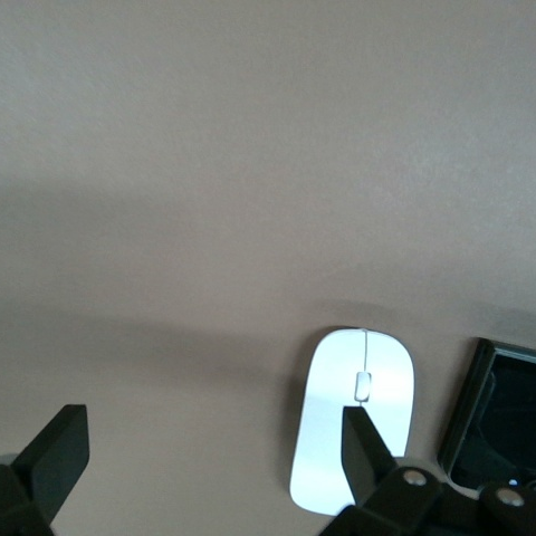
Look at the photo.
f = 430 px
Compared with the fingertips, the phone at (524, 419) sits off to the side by sixteen centimetres to the right.
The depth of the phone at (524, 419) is twenty-three centimetres.
